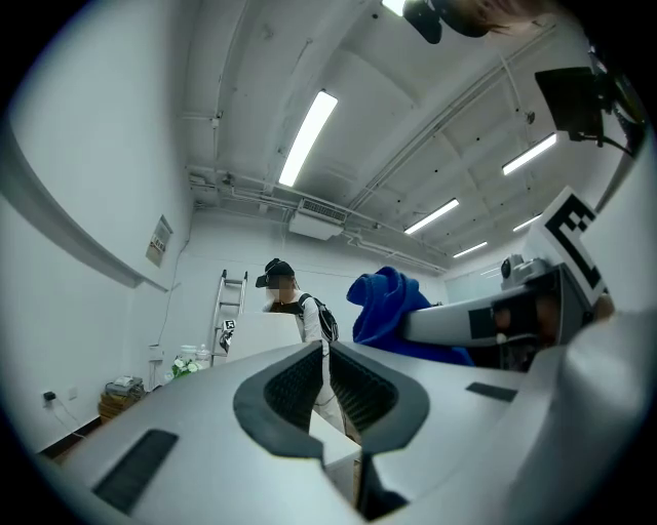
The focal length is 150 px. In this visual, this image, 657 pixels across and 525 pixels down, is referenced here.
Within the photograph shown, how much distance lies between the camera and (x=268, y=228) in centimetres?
288.9

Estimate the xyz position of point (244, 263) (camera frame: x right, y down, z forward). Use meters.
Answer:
(-1.408, -0.023, 2.480)

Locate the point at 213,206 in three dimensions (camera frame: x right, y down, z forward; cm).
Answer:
(-206.4, -105.0, 234.7)

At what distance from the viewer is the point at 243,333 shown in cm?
28.7

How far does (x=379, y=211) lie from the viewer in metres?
3.54

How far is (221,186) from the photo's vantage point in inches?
79.49

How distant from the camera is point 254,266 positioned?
8.340ft

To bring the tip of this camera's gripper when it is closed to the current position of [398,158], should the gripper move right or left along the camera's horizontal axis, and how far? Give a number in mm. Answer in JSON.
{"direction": "right", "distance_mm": 1130}

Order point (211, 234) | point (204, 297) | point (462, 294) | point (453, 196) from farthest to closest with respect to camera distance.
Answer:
point (462, 294) > point (453, 196) > point (211, 234) > point (204, 297)

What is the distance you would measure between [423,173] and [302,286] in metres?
3.26

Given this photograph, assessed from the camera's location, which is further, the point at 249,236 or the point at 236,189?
the point at 249,236

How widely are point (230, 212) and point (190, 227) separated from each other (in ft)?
2.55

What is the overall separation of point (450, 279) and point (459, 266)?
0.65m

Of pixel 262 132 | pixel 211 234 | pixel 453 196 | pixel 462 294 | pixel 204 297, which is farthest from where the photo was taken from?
pixel 462 294

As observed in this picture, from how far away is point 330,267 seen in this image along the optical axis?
3.28 m

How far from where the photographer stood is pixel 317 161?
2211mm

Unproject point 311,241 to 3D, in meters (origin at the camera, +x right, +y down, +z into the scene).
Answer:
(-0.330, -0.490, 3.277)

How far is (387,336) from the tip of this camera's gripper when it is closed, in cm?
4.6

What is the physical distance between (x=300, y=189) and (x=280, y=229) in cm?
87.7

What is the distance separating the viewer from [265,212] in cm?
289.9

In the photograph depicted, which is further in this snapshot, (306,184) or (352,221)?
(352,221)

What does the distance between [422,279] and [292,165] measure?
5.23m

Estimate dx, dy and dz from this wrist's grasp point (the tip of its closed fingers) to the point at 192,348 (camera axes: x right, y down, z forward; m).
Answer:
(-0.729, 0.398, 0.505)

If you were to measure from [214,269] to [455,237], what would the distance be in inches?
274.58

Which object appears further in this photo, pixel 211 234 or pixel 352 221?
pixel 352 221

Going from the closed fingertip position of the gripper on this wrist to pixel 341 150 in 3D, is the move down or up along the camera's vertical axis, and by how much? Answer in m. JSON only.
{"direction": "up", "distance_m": 1.806}

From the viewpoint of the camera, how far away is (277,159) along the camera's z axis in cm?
187.5
